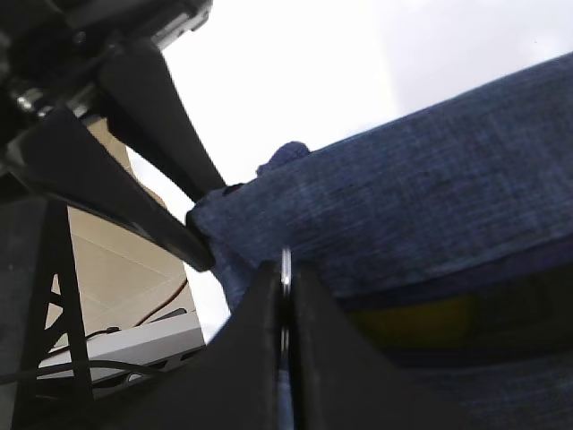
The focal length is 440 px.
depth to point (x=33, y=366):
474 millimetres
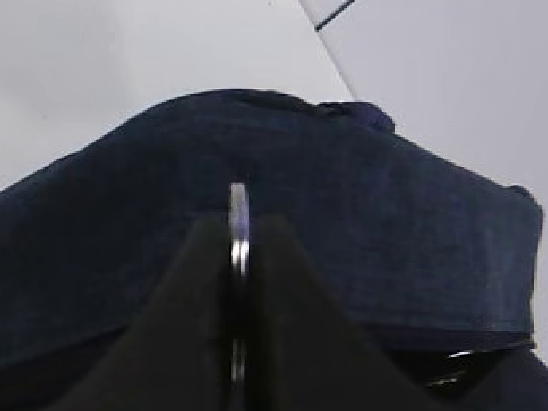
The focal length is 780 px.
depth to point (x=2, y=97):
400 millimetres
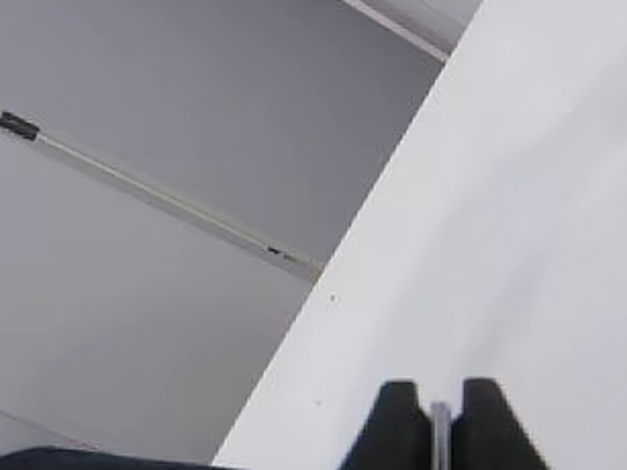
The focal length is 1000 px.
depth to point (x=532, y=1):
655 millimetres
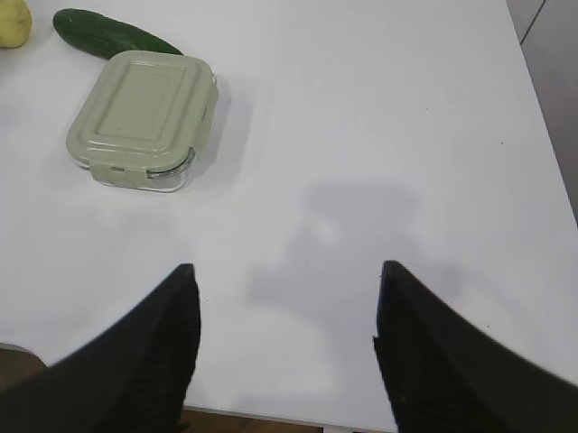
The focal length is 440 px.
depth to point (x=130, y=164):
353 millimetres
